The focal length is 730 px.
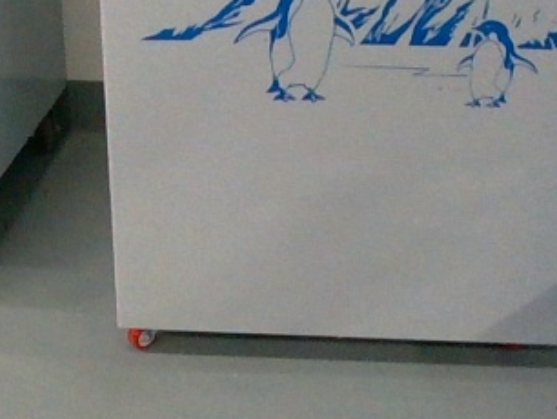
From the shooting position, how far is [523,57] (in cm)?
63.7

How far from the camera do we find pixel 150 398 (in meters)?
0.774

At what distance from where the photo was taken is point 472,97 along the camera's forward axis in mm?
654

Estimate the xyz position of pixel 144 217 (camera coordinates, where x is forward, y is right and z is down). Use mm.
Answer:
(702, -131, 8)

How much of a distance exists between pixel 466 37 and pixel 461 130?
0.279ft

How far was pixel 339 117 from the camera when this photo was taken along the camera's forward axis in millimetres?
658

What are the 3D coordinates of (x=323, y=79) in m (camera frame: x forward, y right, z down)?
(0.639, 0.037, -0.112)

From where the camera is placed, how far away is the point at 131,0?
0.599 metres

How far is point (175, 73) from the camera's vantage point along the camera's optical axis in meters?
0.629

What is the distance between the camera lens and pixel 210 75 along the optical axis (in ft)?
2.068

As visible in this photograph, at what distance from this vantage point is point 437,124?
0.665 meters

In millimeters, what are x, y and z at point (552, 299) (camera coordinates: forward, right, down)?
(785, 284, 95)

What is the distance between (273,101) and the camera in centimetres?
64.8

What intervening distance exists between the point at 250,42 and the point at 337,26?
7.4 cm
